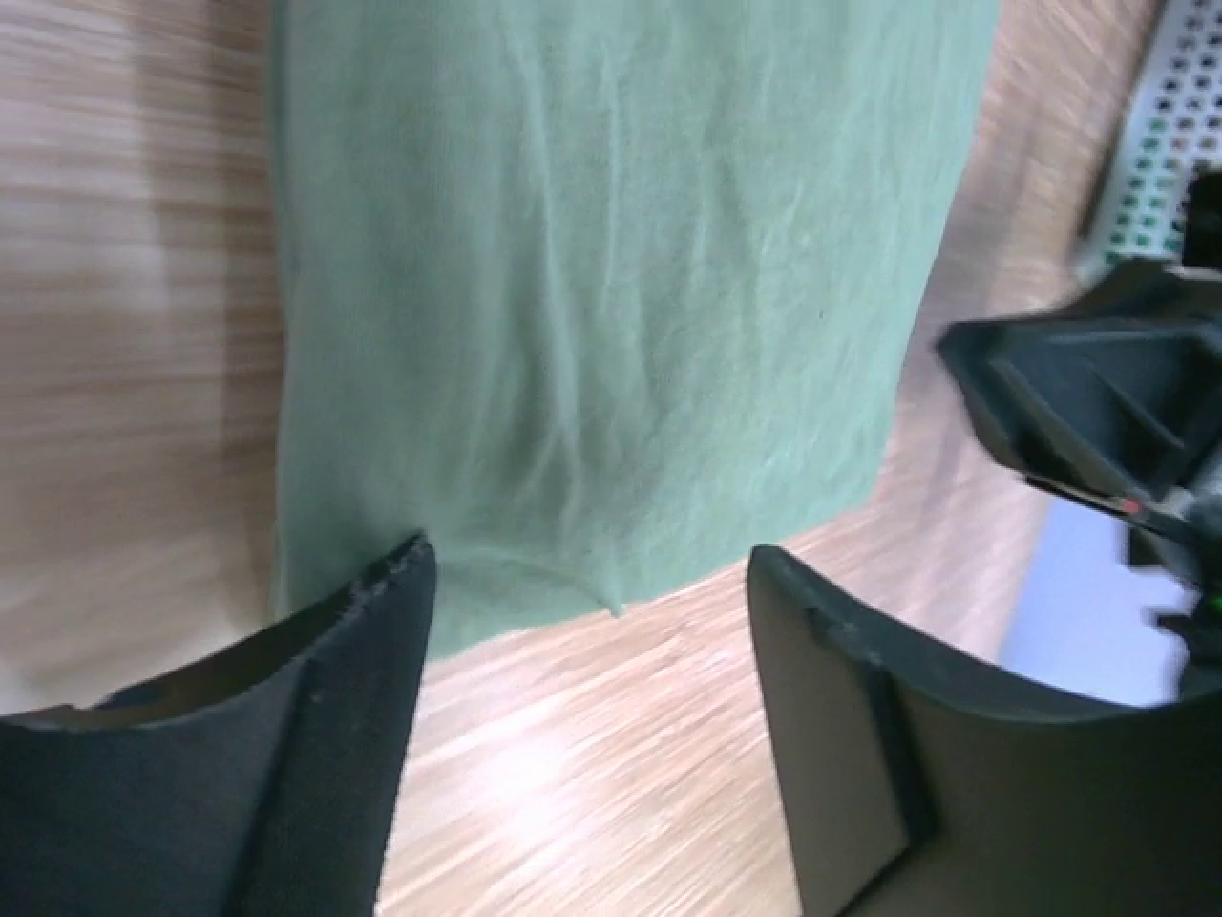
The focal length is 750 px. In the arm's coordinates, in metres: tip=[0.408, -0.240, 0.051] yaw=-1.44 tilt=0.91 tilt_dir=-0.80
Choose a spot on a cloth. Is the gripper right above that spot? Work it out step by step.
Cloth: pixel (608, 247)
Where the gripper would land: (509, 513)
Error right in the image ~ 0.031 m
Error up in the image ~ 0.054 m
Image right, in the arm's axes = (cos(yaw), sin(yaw)) = (cos(-1.44), sin(-1.44)) = (0.130, -0.991)
Image up, in the arm's axes = (-sin(yaw), cos(yaw)) = (0.991, 0.130)
Move = error right * image right + error up * image up = 0.031 * (0.130, -0.991) + 0.054 * (0.991, 0.130) = (0.058, -0.024) m
Goal = tip + move = (0.408, -0.240) + (0.058, -0.024) = (0.466, -0.264) m
Length of the move = sqrt(0.058**2 + (-0.024)**2) = 0.063 m
Lined up (within 0.02 m)? 0.063 >= 0.02, so no
